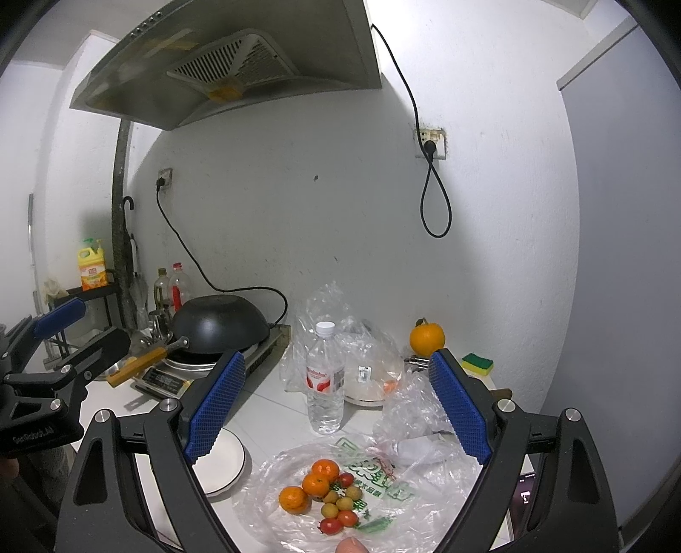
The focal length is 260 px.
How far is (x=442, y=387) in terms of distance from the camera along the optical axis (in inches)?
3.84

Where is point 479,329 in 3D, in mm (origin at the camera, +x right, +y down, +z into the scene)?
(432, 157, 698)

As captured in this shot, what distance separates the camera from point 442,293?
0.71 meters

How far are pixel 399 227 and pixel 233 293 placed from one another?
0.60m

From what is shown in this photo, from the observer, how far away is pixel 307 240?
2.553ft

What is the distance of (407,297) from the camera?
0.74 m

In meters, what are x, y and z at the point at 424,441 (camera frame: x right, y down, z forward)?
(0.142, 0.266, 0.350)

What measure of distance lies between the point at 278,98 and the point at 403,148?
455 millimetres

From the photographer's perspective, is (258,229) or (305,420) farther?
(258,229)

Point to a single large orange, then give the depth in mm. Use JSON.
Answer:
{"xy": [427, 338], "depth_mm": 625}

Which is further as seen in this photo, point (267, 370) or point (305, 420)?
point (267, 370)

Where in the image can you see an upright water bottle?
(326, 379)

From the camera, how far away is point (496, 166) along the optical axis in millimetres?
605

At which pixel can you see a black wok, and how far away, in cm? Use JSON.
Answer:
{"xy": [219, 326], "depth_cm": 60.7}

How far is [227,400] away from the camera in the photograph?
0.297ft

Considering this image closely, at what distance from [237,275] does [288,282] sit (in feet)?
0.64

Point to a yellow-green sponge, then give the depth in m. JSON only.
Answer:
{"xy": [478, 362], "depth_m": 0.655}

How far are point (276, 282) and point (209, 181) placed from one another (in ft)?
1.49

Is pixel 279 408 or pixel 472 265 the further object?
pixel 472 265

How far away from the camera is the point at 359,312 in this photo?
777 millimetres

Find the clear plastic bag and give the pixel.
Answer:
[383,489]

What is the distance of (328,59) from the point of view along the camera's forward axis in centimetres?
51.4
